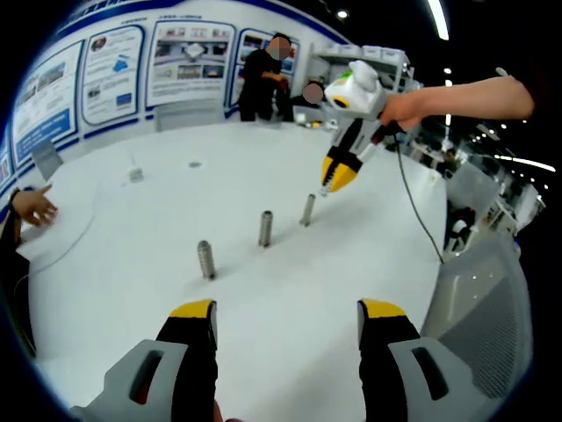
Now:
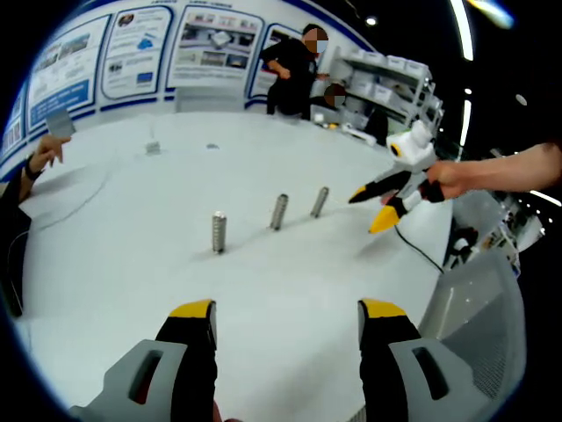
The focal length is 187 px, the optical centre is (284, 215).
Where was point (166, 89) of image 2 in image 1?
[146, 108]
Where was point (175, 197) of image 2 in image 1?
[161, 225]
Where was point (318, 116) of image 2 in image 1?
[300, 116]
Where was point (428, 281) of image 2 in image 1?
[429, 274]
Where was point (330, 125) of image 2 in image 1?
[313, 124]
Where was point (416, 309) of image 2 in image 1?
[420, 305]
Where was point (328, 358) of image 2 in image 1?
[332, 371]
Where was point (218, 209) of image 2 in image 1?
[203, 236]
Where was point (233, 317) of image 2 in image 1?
[231, 343]
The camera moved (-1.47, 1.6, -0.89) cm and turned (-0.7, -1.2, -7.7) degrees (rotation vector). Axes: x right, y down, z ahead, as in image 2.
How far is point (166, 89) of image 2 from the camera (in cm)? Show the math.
Match in image 1: (146, 108)
Lens distortion: too large to triangulate
Depth ~ 130.7 cm
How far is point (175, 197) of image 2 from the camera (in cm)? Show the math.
Match in image 1: (161, 225)
Lens distortion: too large to triangulate
Depth ~ 27.1 cm
